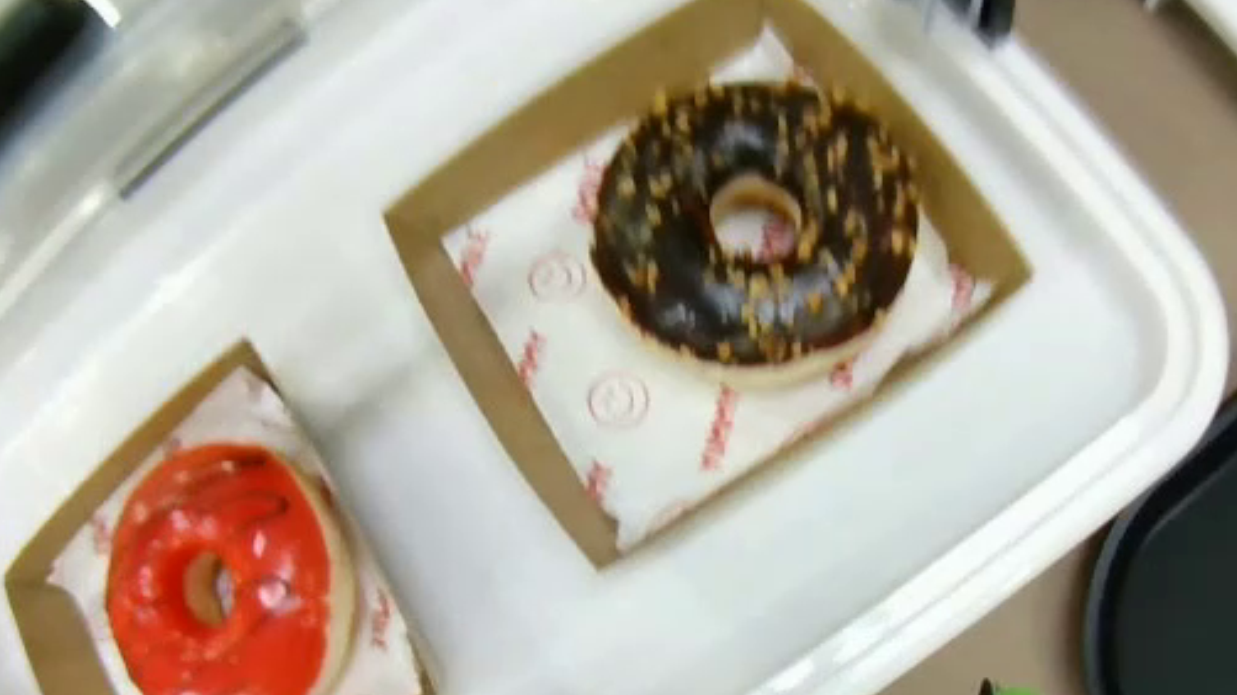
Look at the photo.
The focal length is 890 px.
Where is the nut donut at [794, 151] relative to the red-glazed donut at [230, 575] in the image, left or right?
=> right
Given the nut donut at [794, 151], is the red-glazed donut at [230, 575] down or up from it in the picture?
=> down
Would the robot find the nut donut at [794, 151] too wide for its fingers, which open to 5.9 centimeters?
=> yes
